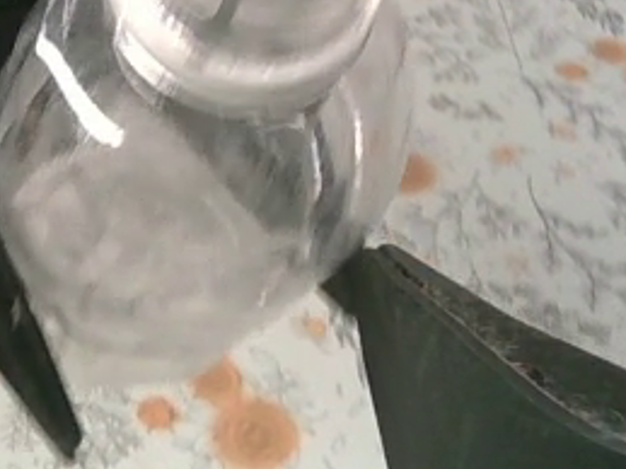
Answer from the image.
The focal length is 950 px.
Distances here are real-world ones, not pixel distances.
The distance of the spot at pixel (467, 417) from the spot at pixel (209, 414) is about 44.5 cm.
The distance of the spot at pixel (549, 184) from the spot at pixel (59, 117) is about 56.4 cm.
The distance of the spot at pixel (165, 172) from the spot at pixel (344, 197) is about 2.4 cm.
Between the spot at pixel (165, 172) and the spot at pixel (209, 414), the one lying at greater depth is the spot at pixel (209, 414).
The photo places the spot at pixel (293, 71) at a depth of 10.7 cm.
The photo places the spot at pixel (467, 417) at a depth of 10.7 cm.
